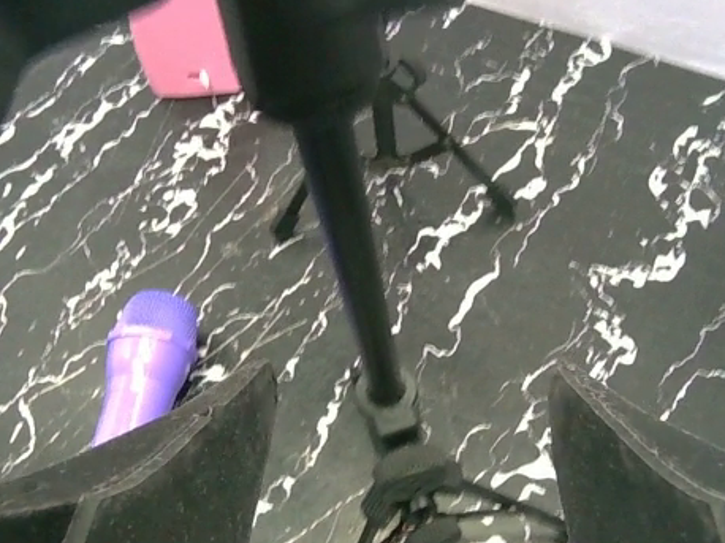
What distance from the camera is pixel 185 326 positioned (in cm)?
36.3

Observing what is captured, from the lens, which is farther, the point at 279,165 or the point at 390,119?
the point at 279,165

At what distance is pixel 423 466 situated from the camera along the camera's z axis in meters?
0.172

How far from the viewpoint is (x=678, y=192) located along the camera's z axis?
1.381 feet

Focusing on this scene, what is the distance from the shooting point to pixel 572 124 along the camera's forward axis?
0.472 metres

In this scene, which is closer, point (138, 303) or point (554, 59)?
point (138, 303)

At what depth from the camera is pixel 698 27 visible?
1.557 feet

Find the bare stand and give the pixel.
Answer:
(360, 306)

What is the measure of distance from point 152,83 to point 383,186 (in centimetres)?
22.4

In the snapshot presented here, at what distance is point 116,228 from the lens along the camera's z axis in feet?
1.512

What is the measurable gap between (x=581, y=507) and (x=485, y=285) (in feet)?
0.942

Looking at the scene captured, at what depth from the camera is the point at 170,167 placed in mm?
492

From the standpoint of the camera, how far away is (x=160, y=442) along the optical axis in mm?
96

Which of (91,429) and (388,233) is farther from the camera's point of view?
(388,233)

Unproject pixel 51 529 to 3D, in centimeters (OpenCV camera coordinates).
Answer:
(-3.0, 2.5, 6.1)

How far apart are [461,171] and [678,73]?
0.210m

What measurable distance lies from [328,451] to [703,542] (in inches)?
11.55

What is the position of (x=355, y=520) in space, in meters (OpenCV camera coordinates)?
(-0.004, 0.129, 0.320)
